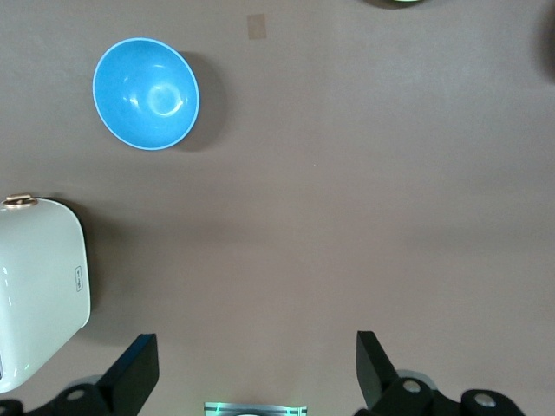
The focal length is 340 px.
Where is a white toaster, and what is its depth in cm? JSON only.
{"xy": [45, 294], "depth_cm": 43.7}
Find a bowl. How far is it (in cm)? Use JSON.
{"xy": [145, 87], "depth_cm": 45.8}
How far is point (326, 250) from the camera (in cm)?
52.9
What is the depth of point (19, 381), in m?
0.417
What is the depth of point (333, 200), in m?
0.507
